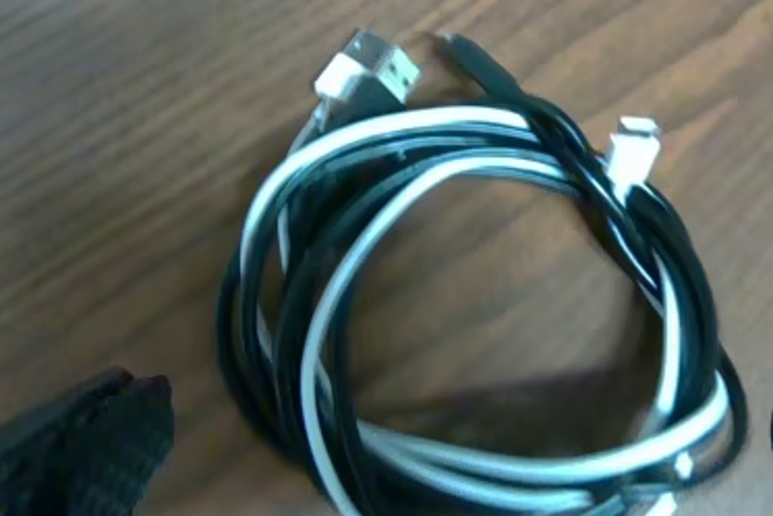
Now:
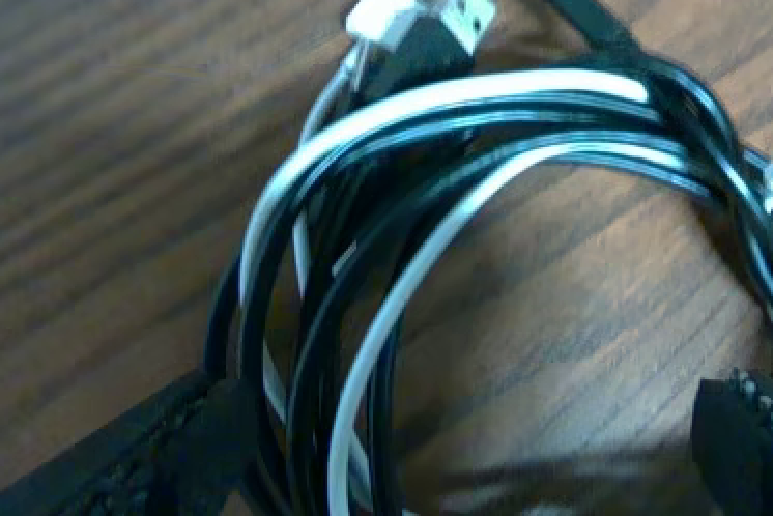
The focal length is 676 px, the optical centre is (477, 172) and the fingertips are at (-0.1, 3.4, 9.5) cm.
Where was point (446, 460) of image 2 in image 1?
[394, 395]
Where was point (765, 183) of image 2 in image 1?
[608, 177]
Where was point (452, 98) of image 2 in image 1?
[383, 130]
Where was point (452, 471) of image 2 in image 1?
[400, 402]
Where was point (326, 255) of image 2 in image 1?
[300, 243]
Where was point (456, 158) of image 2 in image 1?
[390, 172]
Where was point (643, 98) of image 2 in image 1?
[523, 125]
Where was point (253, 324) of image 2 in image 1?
[250, 295]
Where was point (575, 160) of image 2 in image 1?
[480, 173]
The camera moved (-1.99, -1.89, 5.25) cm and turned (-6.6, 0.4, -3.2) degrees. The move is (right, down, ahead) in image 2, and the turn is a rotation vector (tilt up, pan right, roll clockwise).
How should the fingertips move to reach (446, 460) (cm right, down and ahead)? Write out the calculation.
In image 1: (394, 395)
Lens distortion: small
With the camera's turn undone = (394, 395) rotated by (6.6, -0.4, 3.2) degrees = (382, 307)
Disparity in y = 307 - 460 = -153 px
Pixels from centre = 307 - 172 = 135 px
Depth = (focal length * move down - pixels from centre * move ahead) / disparity = (676 * (-1.89) - 135 * 5.25) / (-153) = (-1277.64 - 708.75) / (-153) = -1986.39 / (-153) = 13.0 cm
Right of the camera = (x - centre x) * depth / focal length = (446 - 477) * 13.0 / 676 = -0.6 cm
Down from the camera = (y - centre y) * depth / focal length = (460 - 172) * 13.0 / 676 = 5.5 cm
Offset = (right, down, depth) - fingertips = (-0.6, 5.5, 13.0) - (-0.1, 3.4, 9.5) = (-0.5, 2.1, 3.5) cm
Between the fingers? no
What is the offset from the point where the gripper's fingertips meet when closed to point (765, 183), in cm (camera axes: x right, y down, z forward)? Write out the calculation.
In image 1: (608, 177)
Lens distortion: small
With the camera's turn undone = (608, 177) rotated by (6.6, -0.4, 3.2) degrees = (605, 106)
Disparity in x = 605 - 765 = -160 px
Pixels from centre = 605 - 477 = 128 px
Depth = (focal length * move right - pixels from centre * move ahead) / disparity = (676 * (-1.99) - 128 * 5.25) / (-160) = (-1345.24 - 672) / (-160) = -2017.24 / (-160) = 12.6 cm
Right of the camera = (x - centre x) * depth / focal length = (765 - 477) * 12.6 / 676 = 5.4 cm
Down from the camera = (y - centre y) * depth / focal length = (183 - 172) * 12.6 / 676 = 0.2 cm
Offset = (right, down, depth) - fingertips = (5.4, 0.2, 12.6) - (-0.1, 3.4, 9.5) = (5.5, -3.2, 3.1) cm
Between the fingers? no
